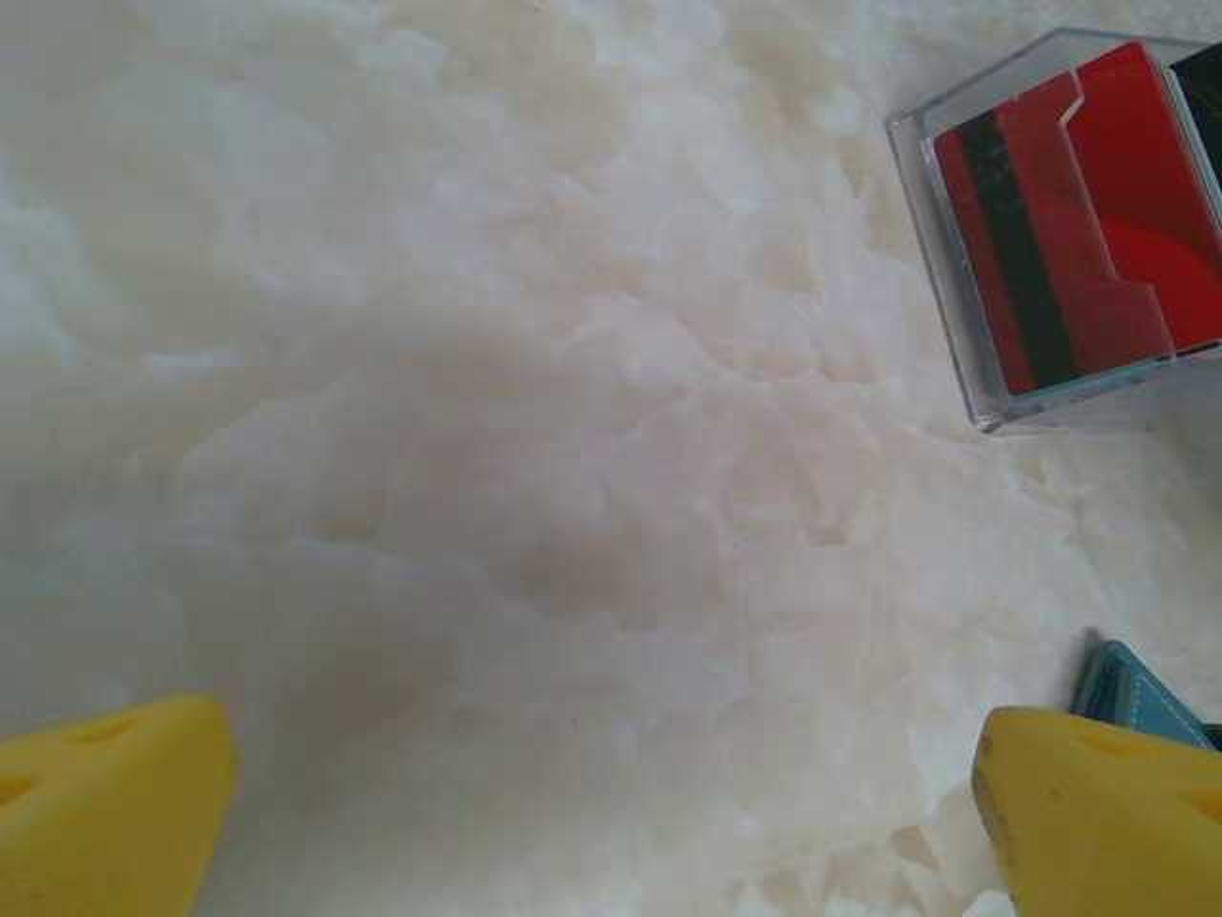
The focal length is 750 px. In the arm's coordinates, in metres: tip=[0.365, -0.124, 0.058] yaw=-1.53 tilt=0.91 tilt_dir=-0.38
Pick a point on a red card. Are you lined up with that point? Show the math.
Red card: pixel (1089, 211)
Where the gripper would land if lowered vertically: (483, 738)
Offset right in the picture ≈ 0.144 m
Offset up in the picture ≈ 0.132 m
Picture right, in the arm's axes = (cos(yaw), sin(yaw)) = (cos(-1.53), sin(-1.53)) = (0.041, -0.999)
Picture up, in the arm's axes = (-sin(yaw), cos(yaw)) = (0.999, 0.041)
Move = offset right × picture right + offset up × picture up = 0.144 × (0.041, -0.999) + 0.132 × (0.999, 0.041) = (0.138, -0.138) m
Target = tip + move = (0.365, -0.124) + (0.138, -0.138) = (0.503, -0.262) m
Length of the move = √(0.138² + (-0.138)²) = 0.195 m
Lined up (within 0.02 m)? 0.195 ≥ 0.02, so no
